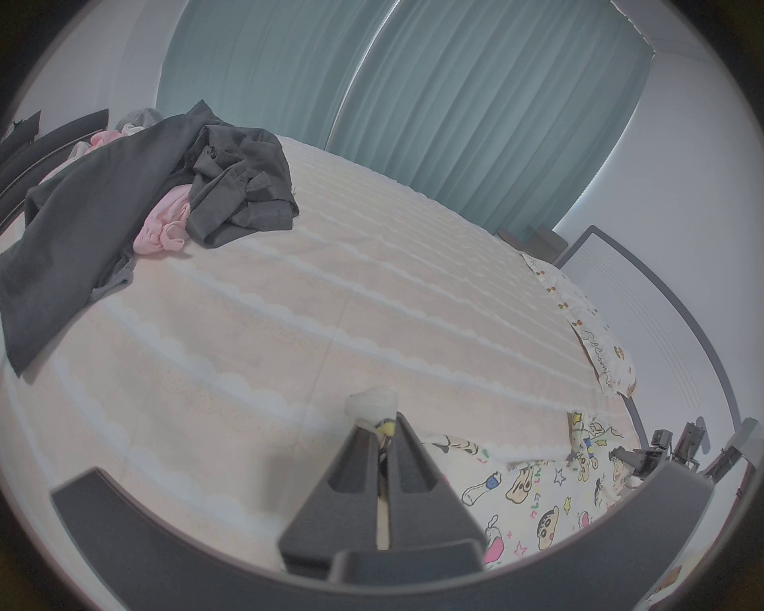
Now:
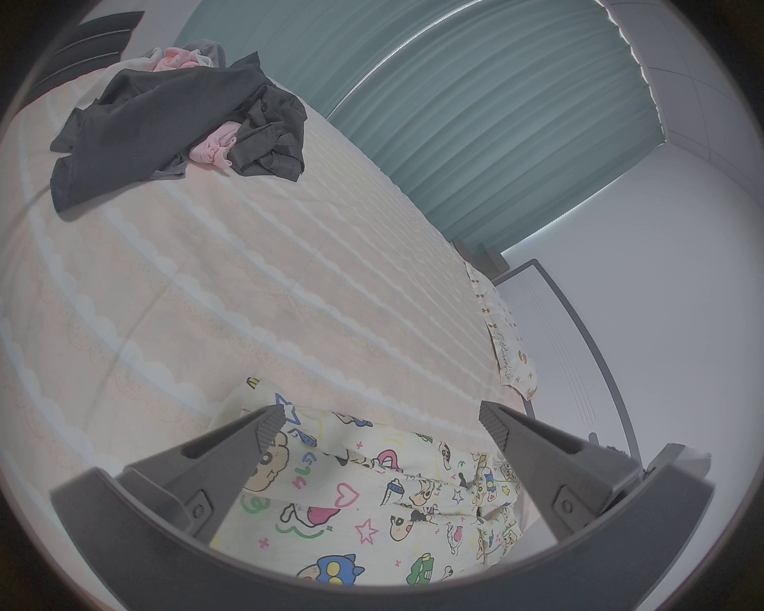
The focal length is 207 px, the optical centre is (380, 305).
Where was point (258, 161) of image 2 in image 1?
[231, 221]
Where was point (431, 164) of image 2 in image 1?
[448, 159]
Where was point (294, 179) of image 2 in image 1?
[287, 227]
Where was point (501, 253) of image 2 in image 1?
[554, 229]
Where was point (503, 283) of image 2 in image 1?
[567, 263]
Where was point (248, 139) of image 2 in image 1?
[206, 199]
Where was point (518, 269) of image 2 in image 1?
[578, 242]
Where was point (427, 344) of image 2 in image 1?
[523, 402]
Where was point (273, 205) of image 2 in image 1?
[257, 276]
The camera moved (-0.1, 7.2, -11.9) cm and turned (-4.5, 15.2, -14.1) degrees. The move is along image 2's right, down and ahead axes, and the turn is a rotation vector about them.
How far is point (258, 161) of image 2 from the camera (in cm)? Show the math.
Match in image 1: (231, 221)
Lens distortion: too large to triangulate
Depth ≈ 27.5 cm
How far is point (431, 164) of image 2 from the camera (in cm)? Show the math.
Match in image 1: (448, 159)
Lens distortion: too large to triangulate
Depth ≈ 118.5 cm
